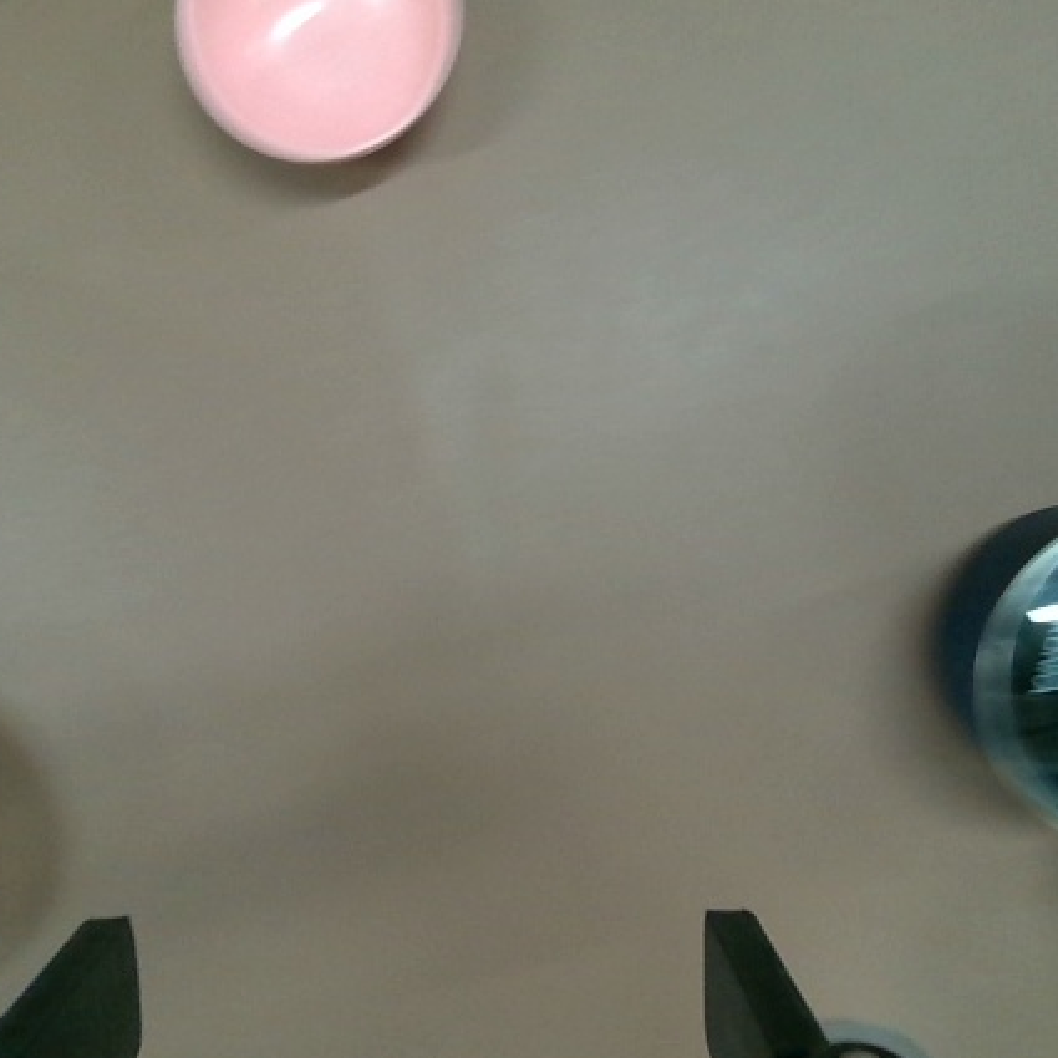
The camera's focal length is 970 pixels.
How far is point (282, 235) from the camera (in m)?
0.53
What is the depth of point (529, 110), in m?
0.52
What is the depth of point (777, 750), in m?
0.56
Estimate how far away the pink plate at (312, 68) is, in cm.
49.6
